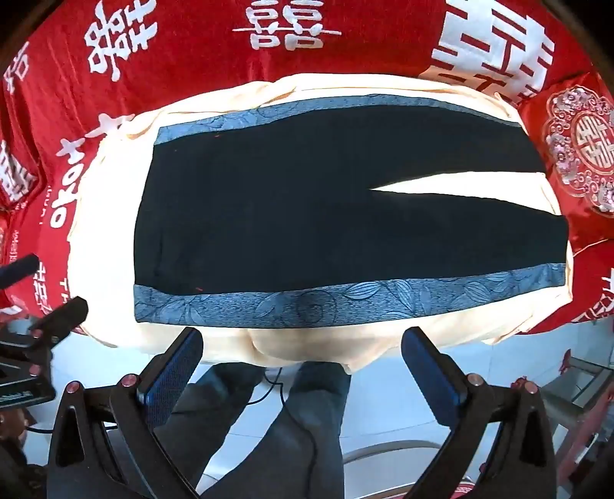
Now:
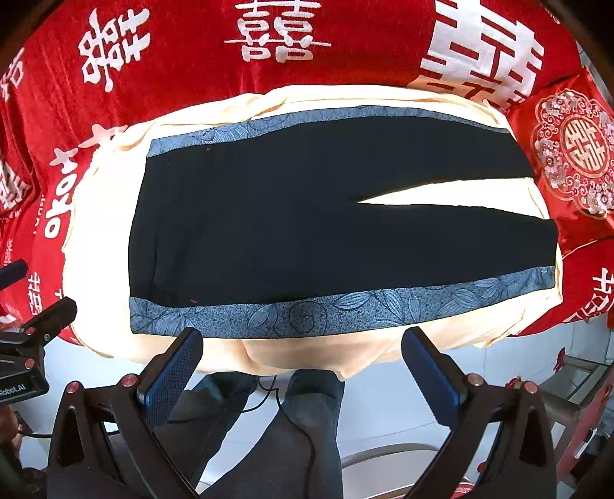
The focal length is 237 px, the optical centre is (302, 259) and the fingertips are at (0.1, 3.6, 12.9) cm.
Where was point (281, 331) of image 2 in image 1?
[288, 320]
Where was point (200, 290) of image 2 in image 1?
[207, 278]
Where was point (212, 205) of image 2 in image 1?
[220, 193]
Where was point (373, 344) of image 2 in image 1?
[382, 337]
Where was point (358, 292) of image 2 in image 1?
[368, 282]
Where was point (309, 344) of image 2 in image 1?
[316, 335]
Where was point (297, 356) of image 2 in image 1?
[304, 347]
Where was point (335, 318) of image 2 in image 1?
[345, 308]
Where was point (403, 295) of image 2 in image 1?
[414, 286]
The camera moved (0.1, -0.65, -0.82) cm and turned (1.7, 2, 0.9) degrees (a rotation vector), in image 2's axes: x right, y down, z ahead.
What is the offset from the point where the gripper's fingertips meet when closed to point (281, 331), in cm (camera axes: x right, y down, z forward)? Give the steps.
Match in image 1: (288, 320)
Lens distortion: small
Without the rotation = (288, 320) rotated by (-1.7, -2, -0.9) degrees = (281, 328)
Disparity in y = 328 - 331 = -3 px, too small to triangulate
Depth ≈ 30.2 cm
Right of the camera ≈ -2.8 cm
Down from the camera ≈ 9.4 cm
From the fingertips = (right, down, depth) - fingertips = (-2.8, 9.4, 30.2) - (0.1, 3.6, 12.9) = (-2.9, 5.8, 17.3) cm
Between the fingers? no
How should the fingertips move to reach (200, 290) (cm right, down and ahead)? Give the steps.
Match in image 1: (207, 278)
Lens distortion: small
Without the rotation = (207, 278) rotated by (-1.7, -2, -0.9) degrees = (197, 287)
Disparity in x = 197 - 200 = -3 px, too small to triangulate
Depth ≈ 30.3 cm
Right of the camera ≈ -14.0 cm
Down from the camera ≈ 4.2 cm
From the fingertips = (right, down, depth) - fingertips = (-14.0, 4.2, 30.3) - (0.1, 3.6, 12.9) = (-14.1, 0.6, 17.4) cm
Between the fingers? no
